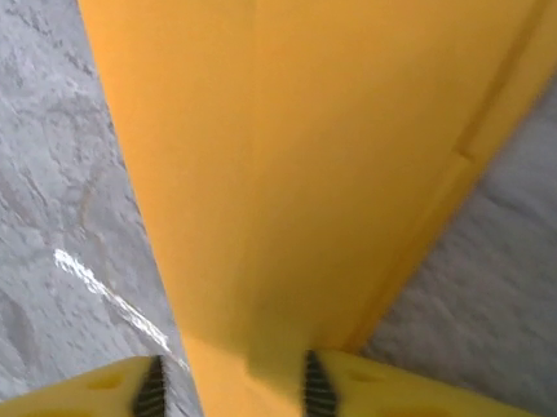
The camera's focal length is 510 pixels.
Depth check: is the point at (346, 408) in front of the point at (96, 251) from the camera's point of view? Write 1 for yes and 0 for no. 1
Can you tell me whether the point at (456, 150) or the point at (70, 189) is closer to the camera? It's the point at (456, 150).
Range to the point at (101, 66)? Estimated at 103 mm.
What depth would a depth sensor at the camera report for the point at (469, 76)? Somewhere near 73 mm.
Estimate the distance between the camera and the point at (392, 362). 92 mm, roughly.
